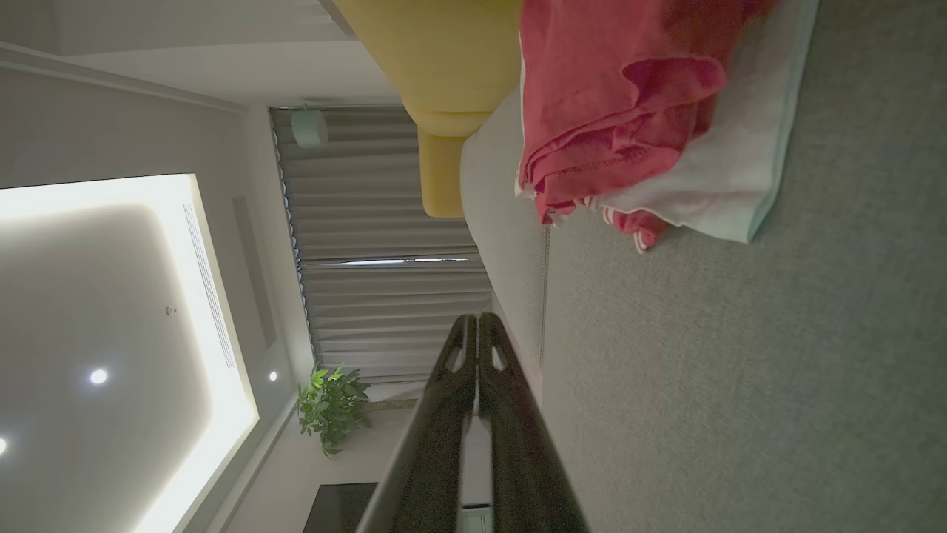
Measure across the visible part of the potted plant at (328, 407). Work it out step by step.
Actual size: about 73.2 cm
Edges: (301, 432), (360, 379)
Size in the image = sqrt((360 - 301)^2 + (432 - 379)^2) = 79 px
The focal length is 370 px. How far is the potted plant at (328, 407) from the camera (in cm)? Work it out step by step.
Distance from the camera = focal length * actual size / size in the image = 370 * 73.2 / 79 = 342.8 cm
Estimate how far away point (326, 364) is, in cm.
409.1
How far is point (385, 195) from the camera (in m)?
3.504
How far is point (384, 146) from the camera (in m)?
3.350
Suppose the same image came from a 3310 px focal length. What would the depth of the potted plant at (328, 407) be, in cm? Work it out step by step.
Distance from the camera = focal length * actual size / size in the image = 3310 * 73.2 / 79 = 3067.0 cm
